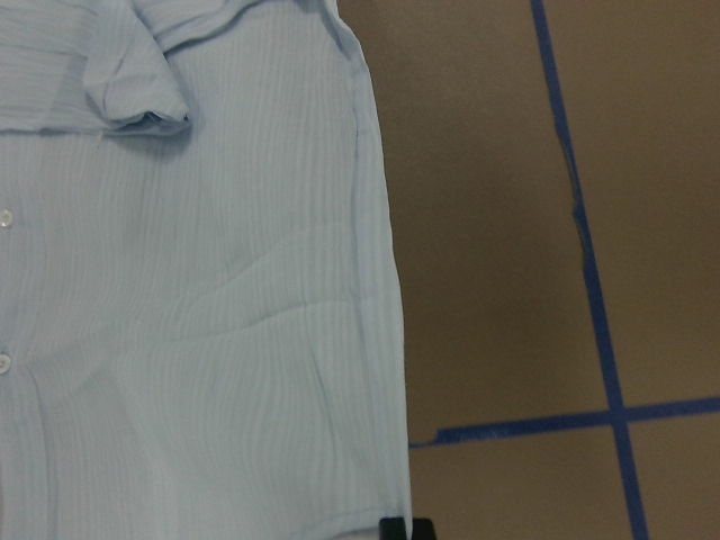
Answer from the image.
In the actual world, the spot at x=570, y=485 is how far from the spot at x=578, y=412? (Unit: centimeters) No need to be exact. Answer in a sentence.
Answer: Taking depth into account, the spot at x=570, y=485 and the spot at x=578, y=412 are 5 centimetres apart.
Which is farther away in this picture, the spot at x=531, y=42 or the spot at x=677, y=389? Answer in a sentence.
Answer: Depth comparison of the spot at x=531, y=42 and the spot at x=677, y=389: the farther is the spot at x=531, y=42.
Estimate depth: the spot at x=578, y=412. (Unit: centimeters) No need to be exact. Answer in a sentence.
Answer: From the viewpoint of this photo, the spot at x=578, y=412 is 34 centimetres away.
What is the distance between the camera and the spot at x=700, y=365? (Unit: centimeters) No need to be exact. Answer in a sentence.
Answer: Measured from the camera, the spot at x=700, y=365 is 34 centimetres away.
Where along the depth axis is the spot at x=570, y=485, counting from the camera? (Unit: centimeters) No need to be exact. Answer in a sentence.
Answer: The camera's distance to the spot at x=570, y=485 comes out to 33 centimetres.
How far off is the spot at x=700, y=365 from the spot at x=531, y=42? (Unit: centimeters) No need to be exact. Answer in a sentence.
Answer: Between the spot at x=531, y=42 and the spot at x=700, y=365, the distance is 26 centimetres.
